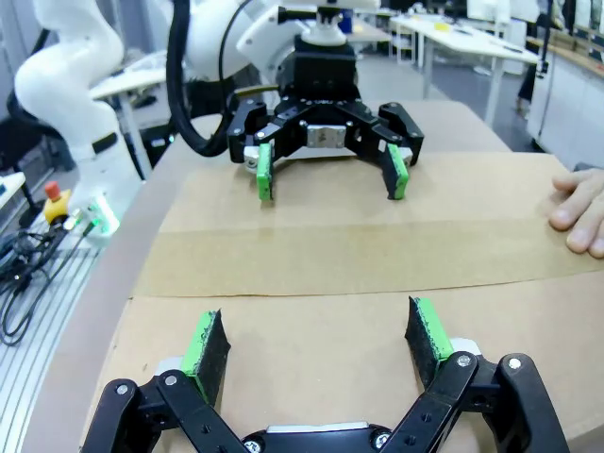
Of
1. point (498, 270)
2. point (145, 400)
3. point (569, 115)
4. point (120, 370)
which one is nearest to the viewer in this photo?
point (145, 400)

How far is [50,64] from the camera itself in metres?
0.38

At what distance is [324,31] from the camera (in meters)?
0.25

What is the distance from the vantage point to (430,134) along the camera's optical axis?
537 mm

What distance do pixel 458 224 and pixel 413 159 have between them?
0.07 metres

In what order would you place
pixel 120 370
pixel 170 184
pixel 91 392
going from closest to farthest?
pixel 120 370 < pixel 91 392 < pixel 170 184

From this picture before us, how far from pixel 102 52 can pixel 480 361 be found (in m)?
0.65

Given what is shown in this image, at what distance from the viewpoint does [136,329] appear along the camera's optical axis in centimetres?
14.9

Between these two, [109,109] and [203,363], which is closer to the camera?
[203,363]

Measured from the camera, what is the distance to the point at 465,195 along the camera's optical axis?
227 millimetres

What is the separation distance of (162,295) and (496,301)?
0.549ft

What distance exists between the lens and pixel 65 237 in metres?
0.57

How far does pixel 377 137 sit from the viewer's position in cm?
24.6

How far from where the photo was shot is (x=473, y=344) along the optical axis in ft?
0.33

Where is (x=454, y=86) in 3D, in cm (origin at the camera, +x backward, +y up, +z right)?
(-318.9, 159.2, 161.9)

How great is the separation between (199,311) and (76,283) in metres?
0.52

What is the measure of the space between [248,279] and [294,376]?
0.06 m

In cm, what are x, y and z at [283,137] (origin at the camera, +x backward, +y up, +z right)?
(-25.5, 7.5, -1.5)

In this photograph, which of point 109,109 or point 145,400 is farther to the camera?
point 109,109

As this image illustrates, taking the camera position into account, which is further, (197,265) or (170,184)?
(170,184)

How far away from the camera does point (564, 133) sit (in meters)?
1.79

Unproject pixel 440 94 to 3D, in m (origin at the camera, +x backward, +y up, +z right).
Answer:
(-2.919, 1.343, 1.313)

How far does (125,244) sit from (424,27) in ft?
6.29
